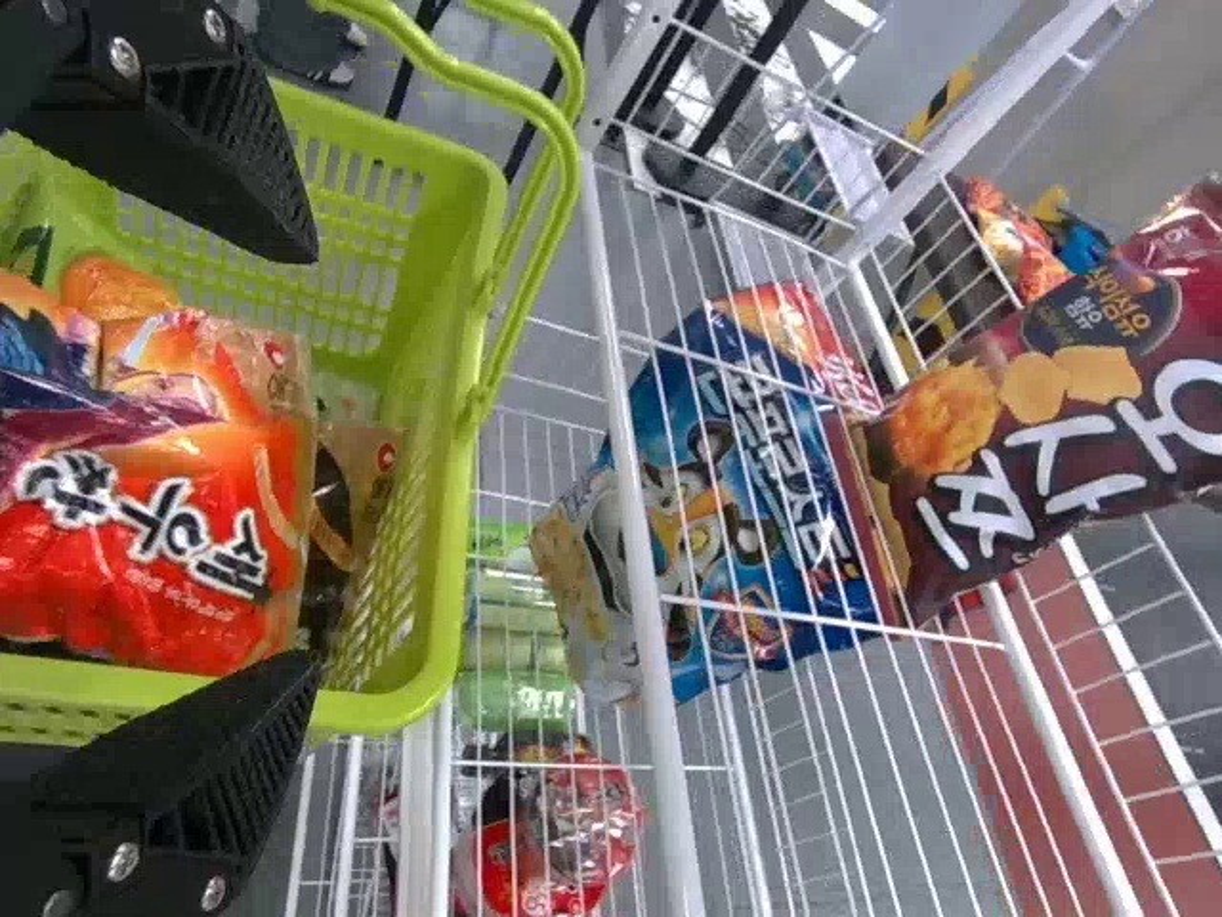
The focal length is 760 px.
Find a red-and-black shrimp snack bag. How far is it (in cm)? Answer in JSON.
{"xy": [1075, 411], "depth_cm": 36.4}
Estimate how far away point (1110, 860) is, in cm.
36.7
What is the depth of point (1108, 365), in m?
0.362
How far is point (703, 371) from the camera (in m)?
0.551
